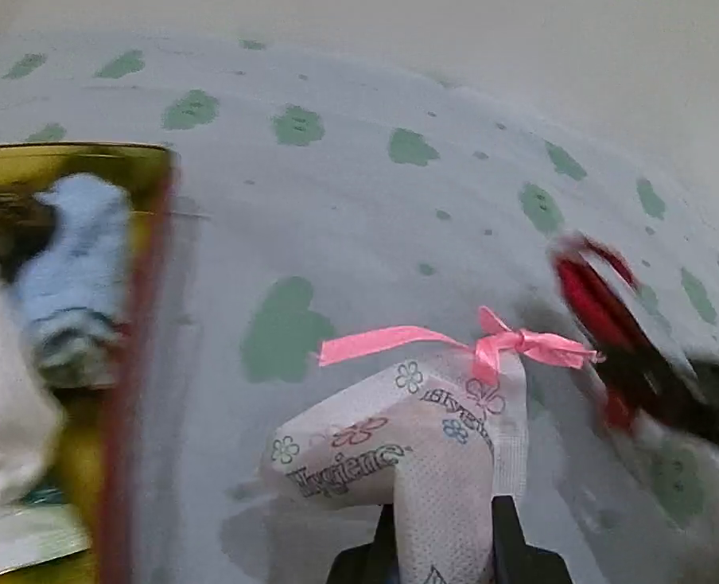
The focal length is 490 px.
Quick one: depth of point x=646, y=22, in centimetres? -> 40.1 centimetres
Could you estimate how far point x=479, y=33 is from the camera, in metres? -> 0.454 metres
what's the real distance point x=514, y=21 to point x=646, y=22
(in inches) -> 5.7 inches
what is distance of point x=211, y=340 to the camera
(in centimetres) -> 23.0 centimetres
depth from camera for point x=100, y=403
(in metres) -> 0.189 metres
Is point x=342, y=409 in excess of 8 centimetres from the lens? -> yes
